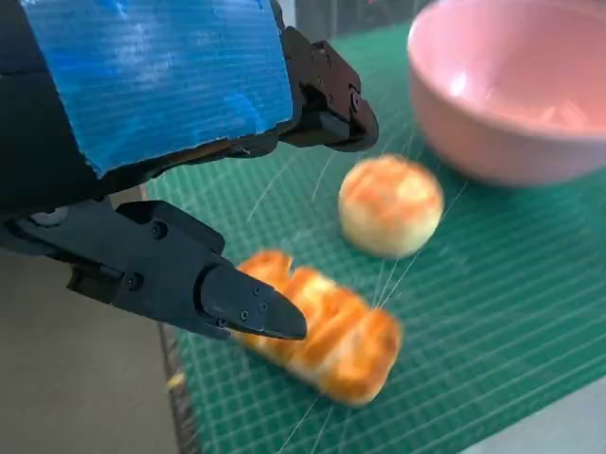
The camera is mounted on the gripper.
What distance separates pixel (421,224) from the camera in mm? Answer: 258
What's the depth of pixel (472,377) in this frame in mm? Answer: 233
Taking depth into account, what's the distance between pixel (472,377) and pixel (430,261) in mm? Answer: 86
Check: pixel (33,109) nearer than 29 millimeters to camera? Answer yes or no. Answer: No.
depth from camera for pixel (486,60)
In mm, please. Answer: 360
